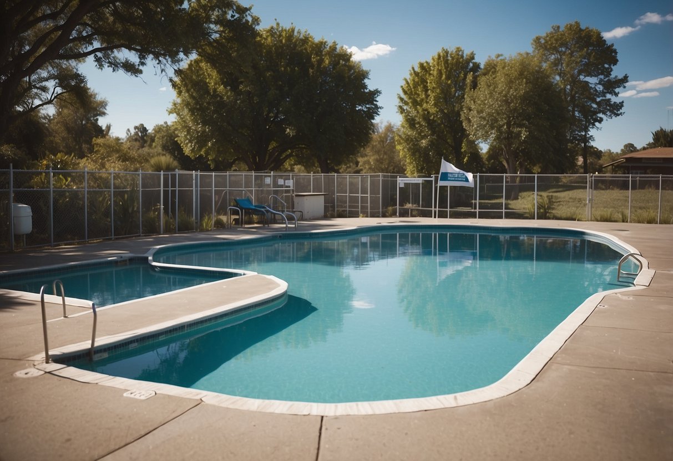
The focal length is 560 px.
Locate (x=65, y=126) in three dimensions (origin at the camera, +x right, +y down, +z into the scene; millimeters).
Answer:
(-25103, -9697, 51656)

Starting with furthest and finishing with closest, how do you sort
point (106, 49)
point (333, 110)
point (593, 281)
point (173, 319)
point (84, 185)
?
point (333, 110)
point (106, 49)
point (84, 185)
point (593, 281)
point (173, 319)

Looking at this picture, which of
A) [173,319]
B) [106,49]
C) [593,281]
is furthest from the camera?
[106,49]

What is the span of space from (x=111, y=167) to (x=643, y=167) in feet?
130

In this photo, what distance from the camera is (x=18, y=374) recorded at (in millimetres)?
5195

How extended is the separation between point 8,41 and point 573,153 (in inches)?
1606

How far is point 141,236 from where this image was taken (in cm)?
1836

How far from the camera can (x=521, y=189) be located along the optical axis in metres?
31.3

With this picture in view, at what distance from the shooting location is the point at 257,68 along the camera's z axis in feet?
119

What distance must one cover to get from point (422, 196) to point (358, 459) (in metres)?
26.6

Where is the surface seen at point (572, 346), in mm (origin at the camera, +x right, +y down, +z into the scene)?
(2598, 1272, 6125)

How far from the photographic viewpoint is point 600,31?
171ft

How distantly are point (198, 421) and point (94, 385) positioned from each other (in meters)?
1.39

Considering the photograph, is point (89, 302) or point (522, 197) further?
point (522, 197)

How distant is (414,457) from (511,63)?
129 ft

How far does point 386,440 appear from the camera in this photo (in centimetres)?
382

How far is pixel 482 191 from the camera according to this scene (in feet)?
96.8

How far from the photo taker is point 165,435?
390 centimetres

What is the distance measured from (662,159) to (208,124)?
113 feet

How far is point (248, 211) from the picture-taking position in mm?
23578

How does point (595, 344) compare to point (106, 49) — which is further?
point (106, 49)

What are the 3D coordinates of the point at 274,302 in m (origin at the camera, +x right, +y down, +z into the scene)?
(-1.05, 1.21, 9.41)

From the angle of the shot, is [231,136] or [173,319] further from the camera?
[231,136]
